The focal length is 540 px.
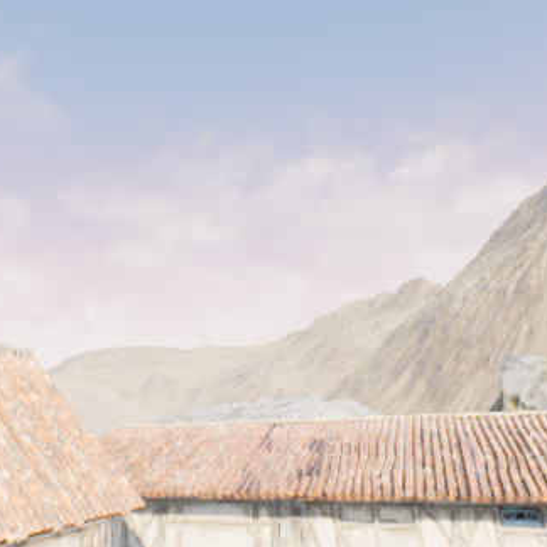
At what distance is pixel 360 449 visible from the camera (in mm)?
12950

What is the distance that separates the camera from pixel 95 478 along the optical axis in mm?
9792

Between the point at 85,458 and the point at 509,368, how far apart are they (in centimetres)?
1936

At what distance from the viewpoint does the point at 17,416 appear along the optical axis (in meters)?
9.50

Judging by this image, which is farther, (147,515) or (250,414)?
(250,414)

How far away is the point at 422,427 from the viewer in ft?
45.5

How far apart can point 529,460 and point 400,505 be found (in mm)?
2637

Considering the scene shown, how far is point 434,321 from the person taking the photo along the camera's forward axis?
67.8m

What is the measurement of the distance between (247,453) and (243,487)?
6.17ft

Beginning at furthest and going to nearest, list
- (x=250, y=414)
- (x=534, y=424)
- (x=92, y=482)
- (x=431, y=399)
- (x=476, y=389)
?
(x=431, y=399) → (x=476, y=389) → (x=250, y=414) → (x=534, y=424) → (x=92, y=482)

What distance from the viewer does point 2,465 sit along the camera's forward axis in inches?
317

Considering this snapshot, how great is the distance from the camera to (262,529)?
39.9 ft

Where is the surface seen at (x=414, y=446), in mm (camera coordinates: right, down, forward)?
(3010, 3733, 12884)

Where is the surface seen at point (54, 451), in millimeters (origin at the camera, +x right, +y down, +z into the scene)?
(-3888, 3078, 9535)

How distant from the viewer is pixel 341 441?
13696 mm

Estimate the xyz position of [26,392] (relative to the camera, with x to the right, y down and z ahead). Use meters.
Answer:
(-4.86, 2.27, 10.37)

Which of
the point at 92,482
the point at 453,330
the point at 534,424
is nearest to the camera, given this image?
the point at 92,482

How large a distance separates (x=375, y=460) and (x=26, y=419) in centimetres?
728

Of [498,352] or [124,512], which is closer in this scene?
[124,512]

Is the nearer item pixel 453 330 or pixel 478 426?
pixel 478 426

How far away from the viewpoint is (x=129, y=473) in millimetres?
13139

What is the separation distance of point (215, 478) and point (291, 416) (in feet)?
50.0

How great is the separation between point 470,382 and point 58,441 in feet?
149
